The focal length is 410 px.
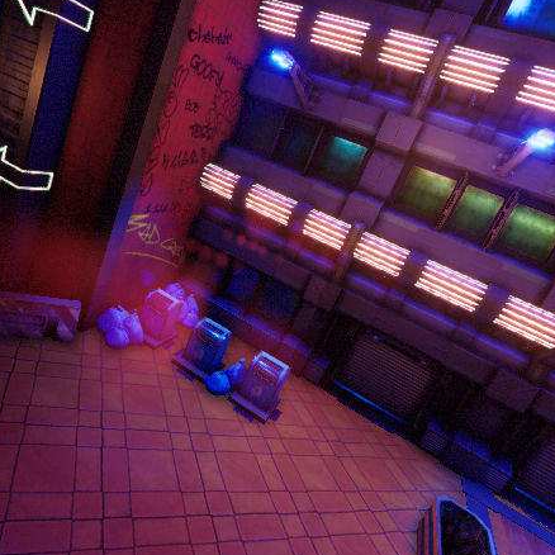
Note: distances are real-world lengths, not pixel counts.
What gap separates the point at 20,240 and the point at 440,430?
11931 mm

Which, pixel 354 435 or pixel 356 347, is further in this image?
pixel 356 347

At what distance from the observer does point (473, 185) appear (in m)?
10.7

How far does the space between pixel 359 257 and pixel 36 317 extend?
8036mm

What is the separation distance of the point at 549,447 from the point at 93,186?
511 inches

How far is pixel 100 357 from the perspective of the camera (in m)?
9.26

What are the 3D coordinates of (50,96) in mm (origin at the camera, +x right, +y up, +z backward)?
(-5123, 4065, -8324)

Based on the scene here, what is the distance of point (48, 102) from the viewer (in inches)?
329

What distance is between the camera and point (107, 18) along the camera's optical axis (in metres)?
8.31

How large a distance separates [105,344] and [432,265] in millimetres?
8209

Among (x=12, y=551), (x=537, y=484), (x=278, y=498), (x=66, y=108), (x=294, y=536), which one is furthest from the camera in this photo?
(x=537, y=484)

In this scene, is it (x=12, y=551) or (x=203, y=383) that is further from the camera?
(x=203, y=383)

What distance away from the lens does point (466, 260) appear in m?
10.5

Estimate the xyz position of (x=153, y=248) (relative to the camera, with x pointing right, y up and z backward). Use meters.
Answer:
(-3.60, 0.84, -11.34)

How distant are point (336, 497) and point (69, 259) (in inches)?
321

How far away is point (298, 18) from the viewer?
10083 mm

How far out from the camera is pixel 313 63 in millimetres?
11209

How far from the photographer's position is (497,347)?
1094 cm

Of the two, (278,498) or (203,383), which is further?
(203,383)

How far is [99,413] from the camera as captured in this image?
7.80m

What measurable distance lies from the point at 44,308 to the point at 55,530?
15.5 ft

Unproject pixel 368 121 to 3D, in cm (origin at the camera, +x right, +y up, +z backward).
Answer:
(231, 411, -1062)

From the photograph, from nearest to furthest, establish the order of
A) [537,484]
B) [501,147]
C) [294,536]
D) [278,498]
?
[294,536]
[278,498]
[501,147]
[537,484]
